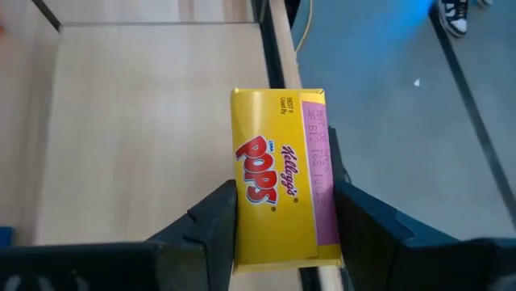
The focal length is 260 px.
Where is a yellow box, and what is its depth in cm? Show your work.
Pixel: (287, 235)
Edges: (285, 90), (287, 267)
Size in pixels = √((287 - 285)² + (267 - 90)²) = 177 px
Physical size ≈ 6.6 cm
Depth = focal length × physical size / size in pixels = 260 × 6.6 / 177 = 9.7 cm
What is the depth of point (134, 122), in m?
0.231
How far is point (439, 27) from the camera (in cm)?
157.5
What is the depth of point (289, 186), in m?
0.096
